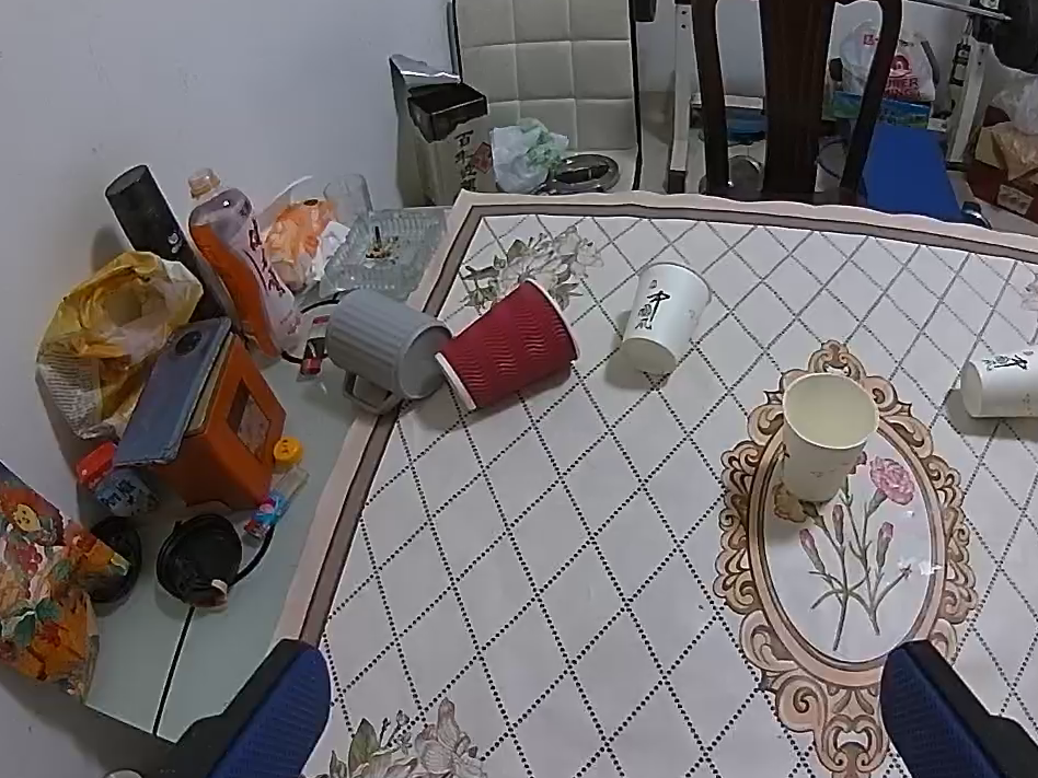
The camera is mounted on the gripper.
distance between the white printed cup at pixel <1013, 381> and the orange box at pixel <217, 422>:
0.700 m
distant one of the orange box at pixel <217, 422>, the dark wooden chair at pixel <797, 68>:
The dark wooden chair
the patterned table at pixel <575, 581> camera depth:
0.509 m
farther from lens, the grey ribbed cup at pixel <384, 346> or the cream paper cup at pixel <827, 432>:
The grey ribbed cup
